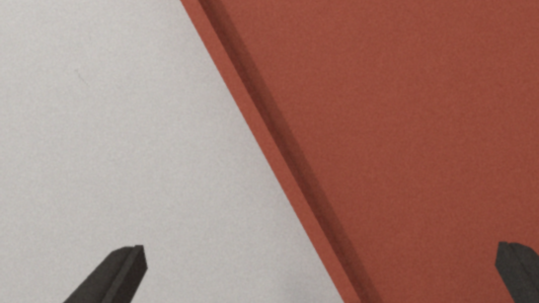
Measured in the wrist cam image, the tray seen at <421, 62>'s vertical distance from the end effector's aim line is 21 mm up.
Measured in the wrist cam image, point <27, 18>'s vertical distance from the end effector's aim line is 30 mm up.
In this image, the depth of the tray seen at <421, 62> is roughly 119 mm.
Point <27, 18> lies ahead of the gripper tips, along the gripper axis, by 68 mm.
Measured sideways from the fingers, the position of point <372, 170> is 15 mm right.
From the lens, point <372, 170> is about 122 mm away.
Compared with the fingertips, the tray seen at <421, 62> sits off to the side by 29 mm right.
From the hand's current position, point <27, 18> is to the left.
